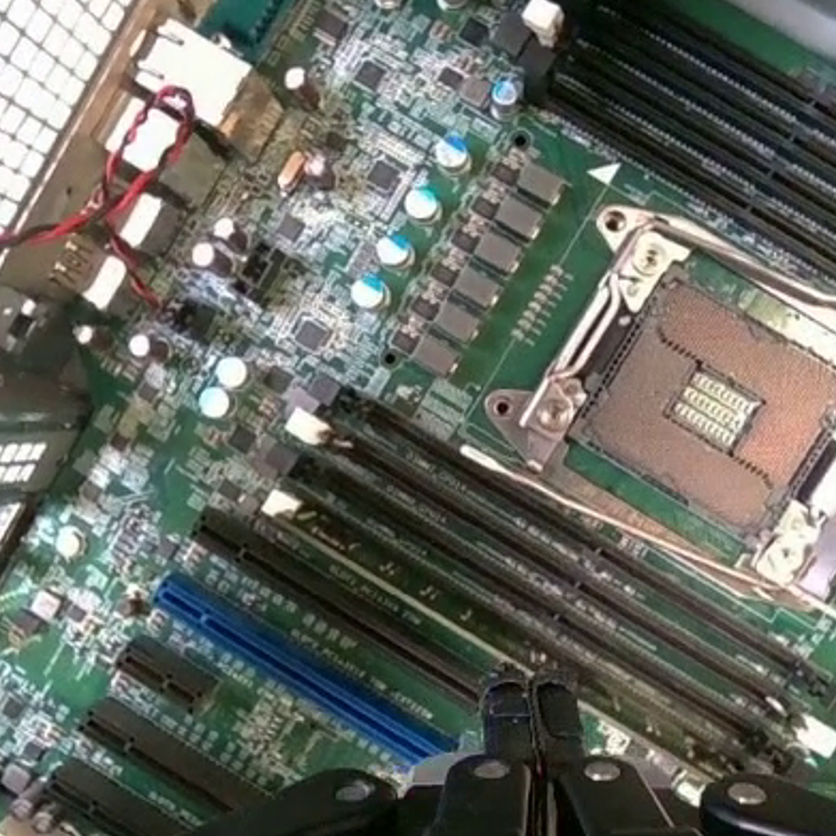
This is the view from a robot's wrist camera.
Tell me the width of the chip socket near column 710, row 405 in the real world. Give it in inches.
2.3 inches

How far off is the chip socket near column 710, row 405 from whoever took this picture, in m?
0.218 meters

